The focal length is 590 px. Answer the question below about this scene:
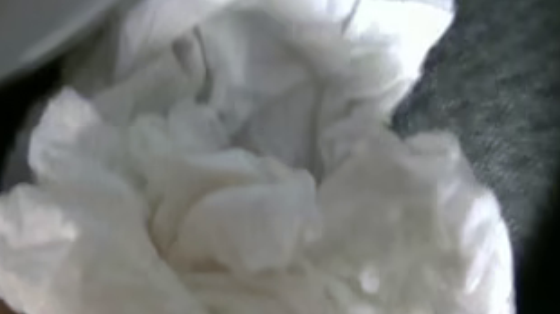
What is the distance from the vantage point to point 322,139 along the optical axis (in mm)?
94

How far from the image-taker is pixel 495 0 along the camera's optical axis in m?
0.10

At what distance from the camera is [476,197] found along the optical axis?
85mm

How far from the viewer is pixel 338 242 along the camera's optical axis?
0.278 feet

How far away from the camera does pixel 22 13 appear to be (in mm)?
95

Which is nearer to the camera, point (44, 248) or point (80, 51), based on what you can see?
point (44, 248)

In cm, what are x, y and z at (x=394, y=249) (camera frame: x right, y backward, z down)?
(1.6, -8.5, 1.3)

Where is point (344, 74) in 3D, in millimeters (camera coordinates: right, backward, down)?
(10, -95, -13)

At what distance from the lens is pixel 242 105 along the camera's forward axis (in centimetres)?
9.3

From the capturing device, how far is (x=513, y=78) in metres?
0.10

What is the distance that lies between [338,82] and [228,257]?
0.03m

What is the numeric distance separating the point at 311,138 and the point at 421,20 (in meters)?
0.03

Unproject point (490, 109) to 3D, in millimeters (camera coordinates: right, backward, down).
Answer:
(36, -103, -8)

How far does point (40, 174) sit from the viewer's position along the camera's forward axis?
0.259 ft

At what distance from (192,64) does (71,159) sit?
25 mm

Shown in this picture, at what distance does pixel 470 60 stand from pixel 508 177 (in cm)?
2.2

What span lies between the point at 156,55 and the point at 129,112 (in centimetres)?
1.0

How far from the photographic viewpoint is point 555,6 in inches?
3.85

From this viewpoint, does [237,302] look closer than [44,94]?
Yes

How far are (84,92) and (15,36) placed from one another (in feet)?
0.05

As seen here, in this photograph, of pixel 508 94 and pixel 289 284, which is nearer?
pixel 289 284
